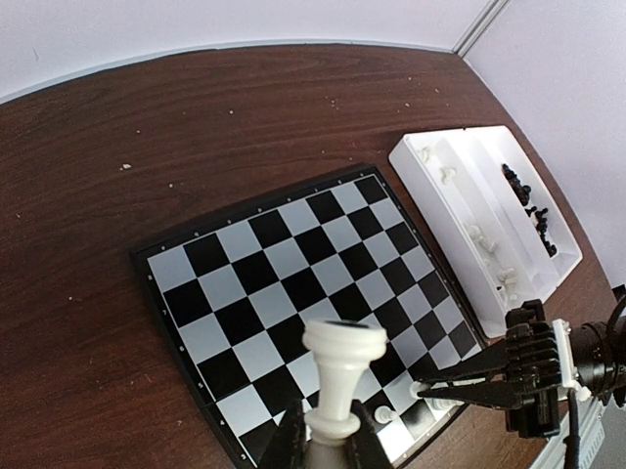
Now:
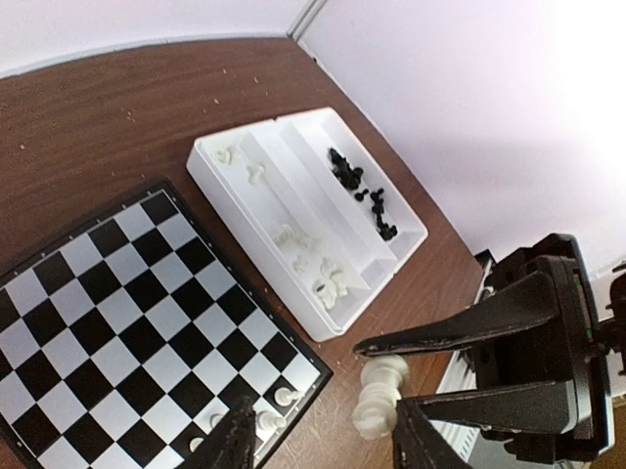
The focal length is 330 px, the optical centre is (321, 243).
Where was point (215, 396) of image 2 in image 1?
[406, 369]
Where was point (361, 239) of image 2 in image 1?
[528, 252]
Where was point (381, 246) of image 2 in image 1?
[545, 261]
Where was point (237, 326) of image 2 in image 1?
[432, 308]
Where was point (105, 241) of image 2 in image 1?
[322, 209]
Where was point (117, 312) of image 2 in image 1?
[330, 275]
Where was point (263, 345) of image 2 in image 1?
[450, 330]
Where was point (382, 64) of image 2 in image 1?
[544, 90]
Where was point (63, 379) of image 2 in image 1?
[265, 329]
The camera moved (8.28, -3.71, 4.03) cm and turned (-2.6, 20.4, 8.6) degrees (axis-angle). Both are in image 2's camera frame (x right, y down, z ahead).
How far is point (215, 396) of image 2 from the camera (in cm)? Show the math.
In image 1: (406, 369)
Lens distortion: too large to triangulate
Depth ≈ 26.0 cm
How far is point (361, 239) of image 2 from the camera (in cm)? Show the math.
In image 1: (528, 252)
Lens distortion: too large to triangulate
Depth ≈ 47.3 cm
